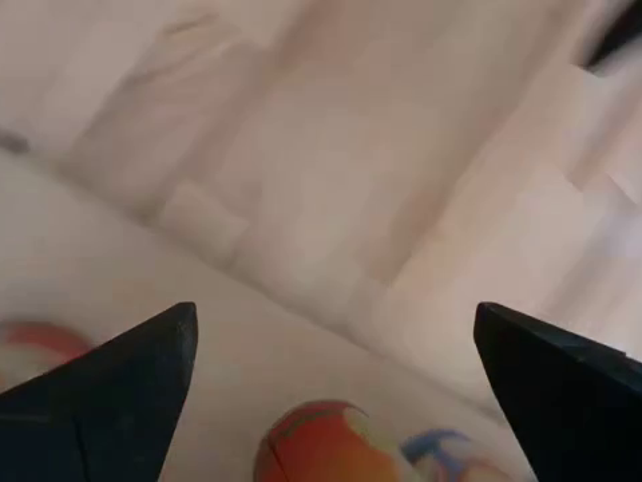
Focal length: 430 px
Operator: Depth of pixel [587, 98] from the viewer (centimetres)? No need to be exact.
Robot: approx. 32 centimetres
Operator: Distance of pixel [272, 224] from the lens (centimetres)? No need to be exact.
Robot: approx. 25 centimetres
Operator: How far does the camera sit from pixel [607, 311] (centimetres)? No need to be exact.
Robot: approx. 34 centimetres
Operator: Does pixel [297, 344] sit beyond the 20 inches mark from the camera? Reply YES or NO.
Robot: NO
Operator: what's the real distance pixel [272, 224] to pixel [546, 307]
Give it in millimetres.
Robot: approx. 212 millimetres
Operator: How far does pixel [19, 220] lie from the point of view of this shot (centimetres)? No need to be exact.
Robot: approx. 17 centimetres
